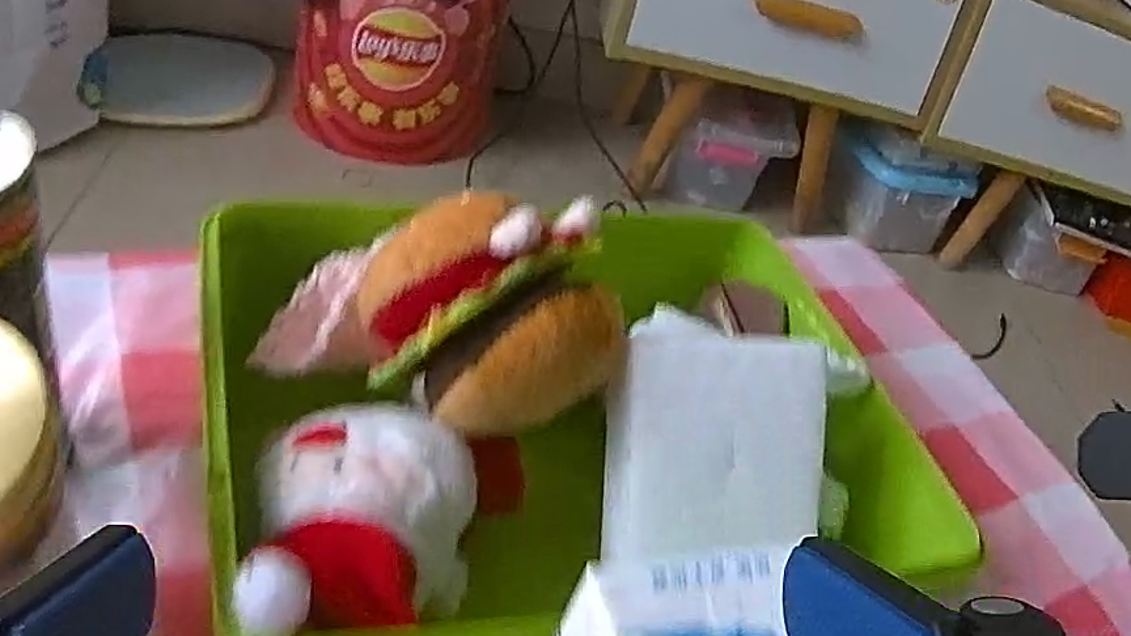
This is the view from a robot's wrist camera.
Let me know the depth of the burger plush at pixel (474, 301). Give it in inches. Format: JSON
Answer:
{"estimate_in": 11.2}
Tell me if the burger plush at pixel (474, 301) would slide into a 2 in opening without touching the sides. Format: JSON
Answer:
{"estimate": false}
